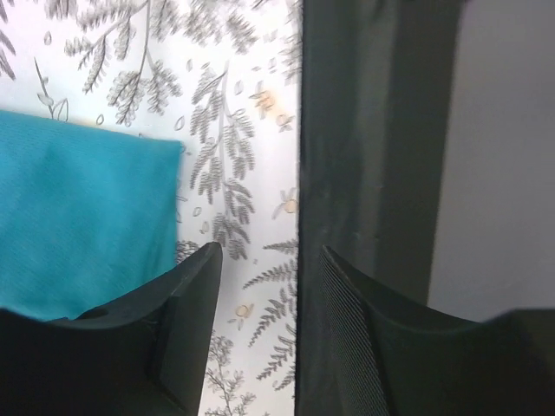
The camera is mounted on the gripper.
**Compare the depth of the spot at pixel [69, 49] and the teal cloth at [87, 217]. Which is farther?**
spot at pixel [69, 49]

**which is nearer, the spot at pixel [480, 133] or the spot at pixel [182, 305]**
spot at pixel [182, 305]

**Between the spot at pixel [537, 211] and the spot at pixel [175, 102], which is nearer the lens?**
spot at pixel [175, 102]

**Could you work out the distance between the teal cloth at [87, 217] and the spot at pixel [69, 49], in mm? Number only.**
80

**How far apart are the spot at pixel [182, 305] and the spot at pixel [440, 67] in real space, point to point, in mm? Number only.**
236

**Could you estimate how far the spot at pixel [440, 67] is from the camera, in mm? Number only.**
232

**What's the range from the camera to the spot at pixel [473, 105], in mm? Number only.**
253

